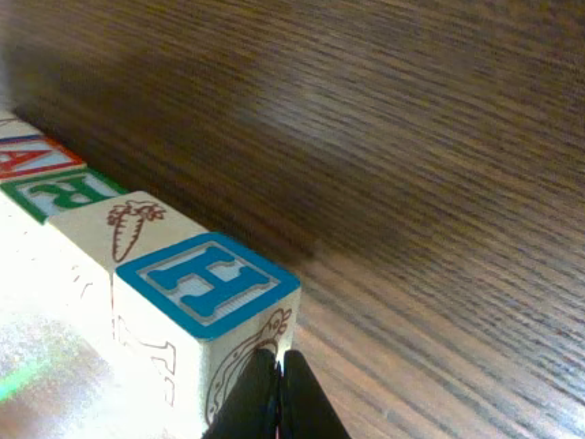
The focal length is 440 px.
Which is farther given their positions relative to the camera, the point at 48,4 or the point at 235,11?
the point at 48,4

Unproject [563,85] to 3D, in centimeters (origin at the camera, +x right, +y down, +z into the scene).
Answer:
(4.6, -2.3, 7.5)

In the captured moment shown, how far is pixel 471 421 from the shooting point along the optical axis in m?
0.106

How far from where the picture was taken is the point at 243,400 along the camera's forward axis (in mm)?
70

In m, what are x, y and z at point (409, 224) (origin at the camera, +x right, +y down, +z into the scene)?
(0.026, 0.001, 0.098)

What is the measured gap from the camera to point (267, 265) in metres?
0.103

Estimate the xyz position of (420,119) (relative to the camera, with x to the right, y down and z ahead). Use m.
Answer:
(0.026, -0.020, 0.090)

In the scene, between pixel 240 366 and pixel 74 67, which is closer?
pixel 240 366

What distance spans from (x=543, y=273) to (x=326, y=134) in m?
0.052

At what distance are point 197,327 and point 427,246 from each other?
52 mm

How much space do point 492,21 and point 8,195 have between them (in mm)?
122

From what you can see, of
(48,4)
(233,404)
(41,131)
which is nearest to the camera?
(233,404)

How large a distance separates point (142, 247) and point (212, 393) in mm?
37

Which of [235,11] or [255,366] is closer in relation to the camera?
[255,366]

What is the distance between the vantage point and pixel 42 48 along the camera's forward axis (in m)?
0.150

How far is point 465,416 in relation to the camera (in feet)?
0.349

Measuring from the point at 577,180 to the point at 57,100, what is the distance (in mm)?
158

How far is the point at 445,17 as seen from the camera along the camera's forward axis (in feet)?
0.266

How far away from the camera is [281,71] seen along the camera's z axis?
0.103m

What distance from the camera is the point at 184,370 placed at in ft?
0.281

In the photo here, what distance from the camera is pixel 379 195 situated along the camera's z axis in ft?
0.327

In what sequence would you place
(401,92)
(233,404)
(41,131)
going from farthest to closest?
1. (41,131)
2. (401,92)
3. (233,404)
